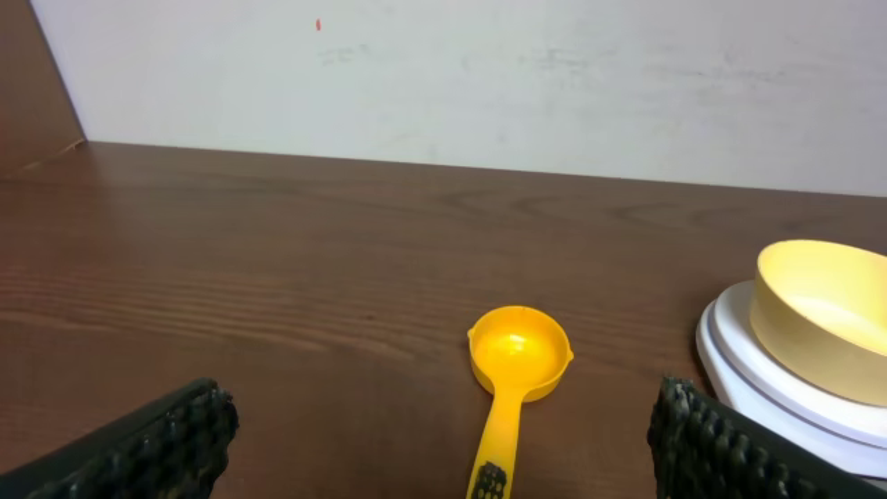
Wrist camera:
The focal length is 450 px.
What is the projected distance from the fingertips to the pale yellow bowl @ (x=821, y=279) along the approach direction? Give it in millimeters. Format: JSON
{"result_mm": 202}

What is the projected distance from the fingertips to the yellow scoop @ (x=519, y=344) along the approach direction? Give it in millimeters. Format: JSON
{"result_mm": 184}

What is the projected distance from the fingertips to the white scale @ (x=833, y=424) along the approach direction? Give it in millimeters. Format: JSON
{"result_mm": 111}

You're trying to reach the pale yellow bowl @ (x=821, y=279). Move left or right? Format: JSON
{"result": "right"}

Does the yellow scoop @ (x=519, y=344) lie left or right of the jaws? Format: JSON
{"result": "right"}

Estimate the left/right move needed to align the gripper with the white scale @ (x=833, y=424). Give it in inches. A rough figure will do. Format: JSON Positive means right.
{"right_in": 9}

